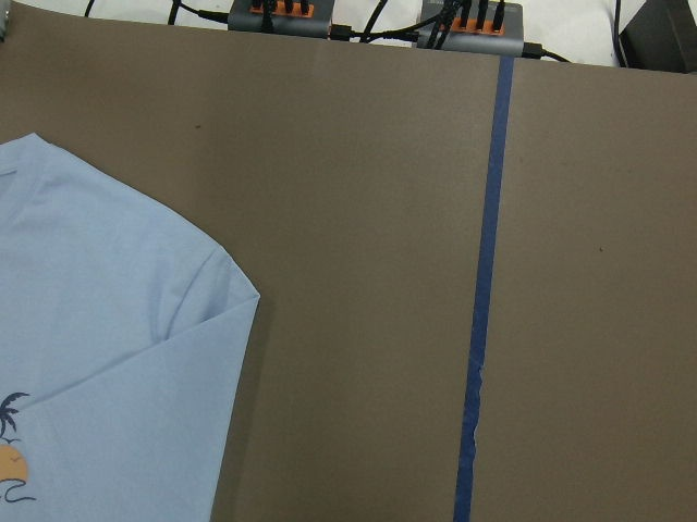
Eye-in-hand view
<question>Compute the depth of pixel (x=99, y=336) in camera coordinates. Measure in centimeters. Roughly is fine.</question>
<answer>34</answer>
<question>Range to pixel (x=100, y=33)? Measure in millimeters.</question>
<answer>382</answer>
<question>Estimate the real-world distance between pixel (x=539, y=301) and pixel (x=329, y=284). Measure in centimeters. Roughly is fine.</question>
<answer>14</answer>
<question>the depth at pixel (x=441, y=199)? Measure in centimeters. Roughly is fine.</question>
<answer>35</answer>
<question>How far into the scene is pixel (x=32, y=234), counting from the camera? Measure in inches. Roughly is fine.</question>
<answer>14</answer>
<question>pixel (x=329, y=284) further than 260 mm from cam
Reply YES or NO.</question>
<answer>YES</answer>
